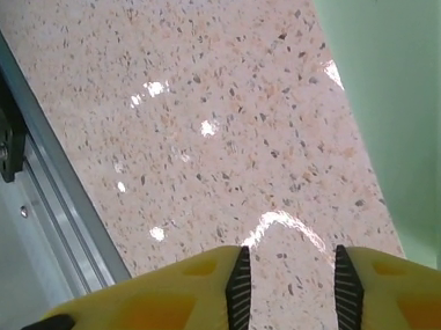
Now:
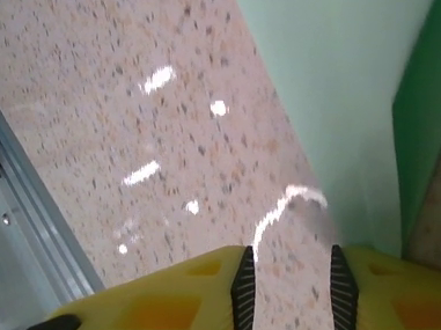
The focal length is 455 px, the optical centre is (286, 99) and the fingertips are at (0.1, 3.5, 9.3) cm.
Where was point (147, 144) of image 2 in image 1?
[215, 145]
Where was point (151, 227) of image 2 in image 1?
[202, 221]
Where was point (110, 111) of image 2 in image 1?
[178, 115]
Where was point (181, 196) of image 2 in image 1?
[244, 193]
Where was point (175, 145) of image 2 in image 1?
[246, 147]
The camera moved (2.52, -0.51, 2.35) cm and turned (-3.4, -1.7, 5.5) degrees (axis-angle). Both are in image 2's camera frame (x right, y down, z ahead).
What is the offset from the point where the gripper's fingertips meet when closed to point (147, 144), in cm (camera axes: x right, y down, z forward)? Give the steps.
Match in image 1: (215, 145)
Lens distortion: small
With the camera's turn undone = (215, 145) rotated by (3.4, 1.7, -5.5) degrees = (232, 124)
Parallax in x = 232 - 147 = 85 px
Pixels from centre = 232 - 286 = -54 px
Depth = (focal length × move right - pixels from centre × move ahead) / parallax = (455 × 2.52 - (-54) × 2.35) / 85 = (1146.6 - (-126.9)) / 85 = 1273.5 / 85 = 15.0 cm
Right of the camera = (x - centre x) × depth / focal length = (147 - 286) × 15.0 / 455 = -4.6 cm
Down from the camera = (y - centre y) × depth / focal length = (144 - 99) × 15.0 / 455 = 1.5 cm
Offset = (right, down, depth) - fingertips = (-4.6, 1.5, 15.0) - (0.1, 3.5, 9.3) = (-4.7, -2.0, 5.7) cm
Between the fingers? no
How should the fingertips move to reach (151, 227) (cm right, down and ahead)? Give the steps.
Match in image 1: (202, 221)
Lens distortion: small
With the camera's turn undone = (202, 221) rotated by (3.4, 1.7, -5.5) degrees = (228, 199)
Parallax in x = 228 - 151 = 77 px
Pixels from centre = 228 - 286 = -58 px
Depth = (focal length × move right - pixels from centre × move ahead) / parallax = (455 × 2.52 - (-58) × 2.35) / 77 = (1146.6 - (-136.3)) / 77 = 1282.9 / 77 = 16.7 cm
Right of the camera = (x - centre x) × depth / focal length = (151 - 286) × 16.7 / 455 = -5.0 cm
Down from the camera = (y - centre y) × depth / focal length = (227 - 99) × 16.7 / 455 = 4.7 cm
Offset = (right, down, depth) - fingertips = (-5.0, 4.7, 16.7) - (0.1, 3.5, 9.3) = (-5.1, 1.2, 7.4) cm
Between the fingers? no
